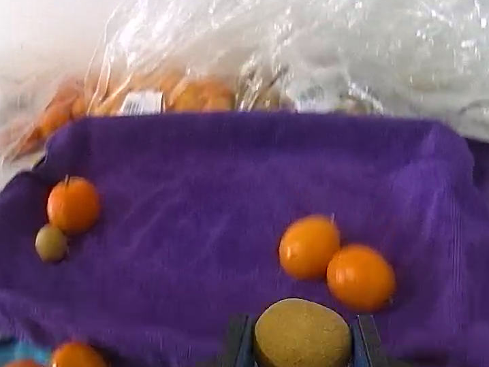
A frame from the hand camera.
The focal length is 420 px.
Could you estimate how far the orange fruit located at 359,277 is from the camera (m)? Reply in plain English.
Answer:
That's 0.204 m.
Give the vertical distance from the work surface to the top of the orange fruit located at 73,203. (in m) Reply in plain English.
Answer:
Its top is 0.037 m up.
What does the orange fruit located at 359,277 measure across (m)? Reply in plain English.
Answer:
Something like 0.036 m.
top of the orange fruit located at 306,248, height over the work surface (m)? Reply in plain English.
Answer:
Its top is 0.029 m up.
